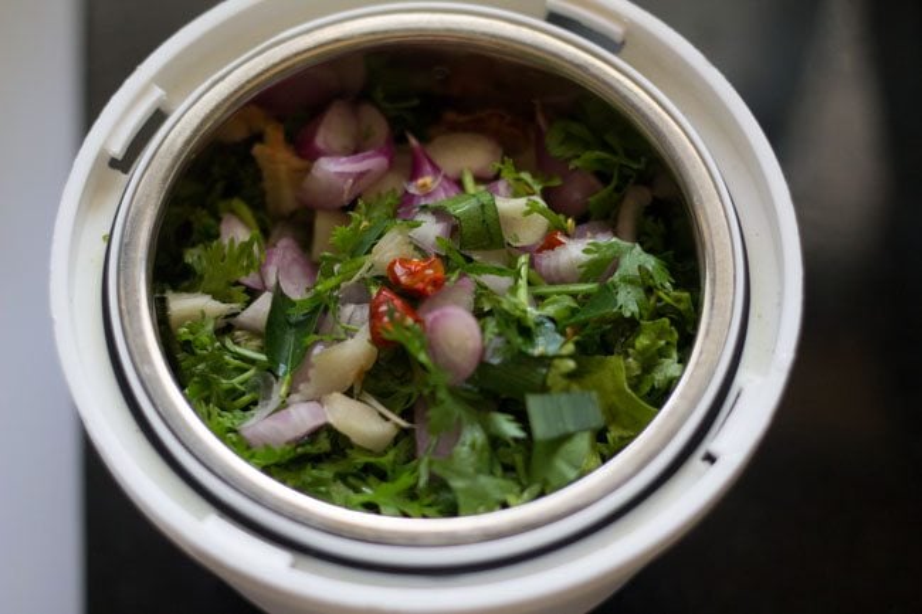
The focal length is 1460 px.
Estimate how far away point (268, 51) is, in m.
0.325
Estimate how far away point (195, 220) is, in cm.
34.1
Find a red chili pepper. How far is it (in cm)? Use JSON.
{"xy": [417, 275], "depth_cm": 31.3}
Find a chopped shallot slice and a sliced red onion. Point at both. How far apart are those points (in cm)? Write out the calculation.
Chopped shallot slice: pixel (285, 426), depth ≈ 30.6 cm
Sliced red onion: pixel (343, 177), depth ≈ 34.2 cm
Difference in the image plane ≈ 5.6 cm
Depth difference = 34.2 - 30.6 = 3.6 cm
Distance = √(difference in the image plane² + depth difference²) = √(5.6² + 3.6²) = 6.7 cm
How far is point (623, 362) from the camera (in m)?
0.308
